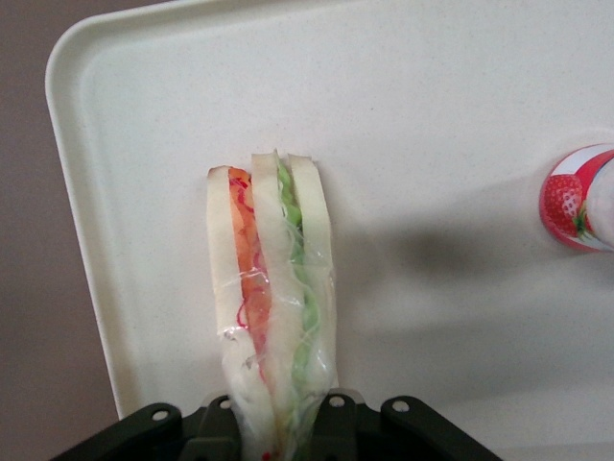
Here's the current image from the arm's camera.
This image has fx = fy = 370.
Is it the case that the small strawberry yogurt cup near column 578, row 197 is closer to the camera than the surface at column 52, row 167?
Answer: Yes
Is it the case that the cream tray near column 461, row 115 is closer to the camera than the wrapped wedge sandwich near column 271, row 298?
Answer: No
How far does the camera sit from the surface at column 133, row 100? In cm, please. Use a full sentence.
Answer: The estimated depth of the surface at column 133, row 100 from the camera is 18.7 cm.
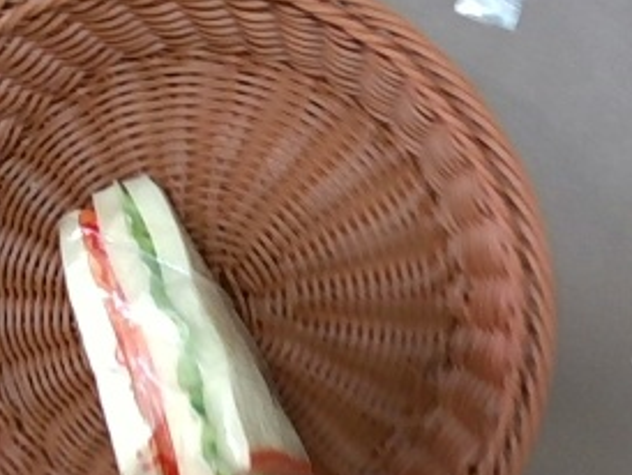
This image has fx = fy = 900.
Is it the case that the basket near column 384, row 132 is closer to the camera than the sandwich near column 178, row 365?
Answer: No
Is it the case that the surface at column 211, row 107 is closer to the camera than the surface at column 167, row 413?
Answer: No
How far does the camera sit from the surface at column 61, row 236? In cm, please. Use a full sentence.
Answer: The estimated depth of the surface at column 61, row 236 from the camera is 39.5 cm.
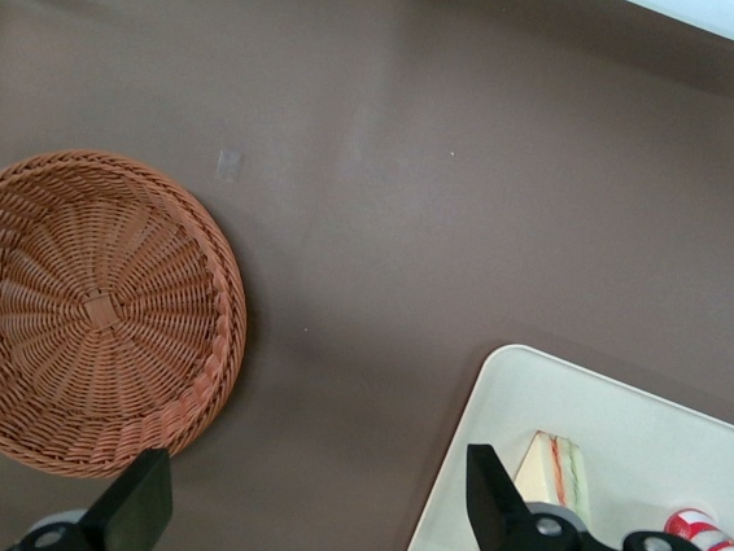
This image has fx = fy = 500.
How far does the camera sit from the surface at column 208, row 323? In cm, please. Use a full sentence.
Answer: The estimated depth of the surface at column 208, row 323 from the camera is 48.2 cm.
